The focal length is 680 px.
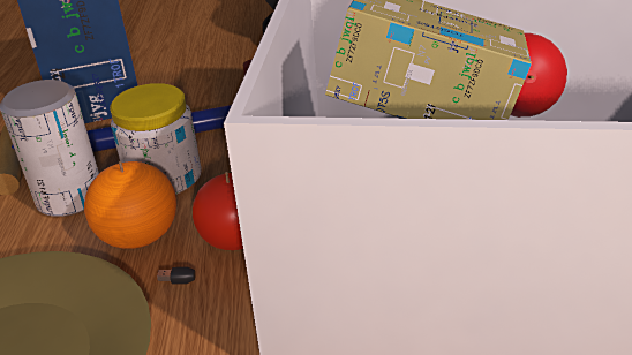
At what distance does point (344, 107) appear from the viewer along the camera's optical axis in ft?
2.299

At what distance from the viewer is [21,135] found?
0.619m

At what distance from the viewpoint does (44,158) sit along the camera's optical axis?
0.632 m

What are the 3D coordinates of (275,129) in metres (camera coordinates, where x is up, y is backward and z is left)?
(0.027, -0.377, 0.023)

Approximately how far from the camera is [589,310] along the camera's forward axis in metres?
0.429

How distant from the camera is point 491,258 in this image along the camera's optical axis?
0.413m

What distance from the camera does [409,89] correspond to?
1.448 feet

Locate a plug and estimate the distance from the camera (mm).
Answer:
[177, 276], 584 mm

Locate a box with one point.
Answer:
(427, 60)

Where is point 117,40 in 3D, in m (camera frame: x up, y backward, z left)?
(0.157, -0.778, 0.228)

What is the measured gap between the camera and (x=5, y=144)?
29.29 inches

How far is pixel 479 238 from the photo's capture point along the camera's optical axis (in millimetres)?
405
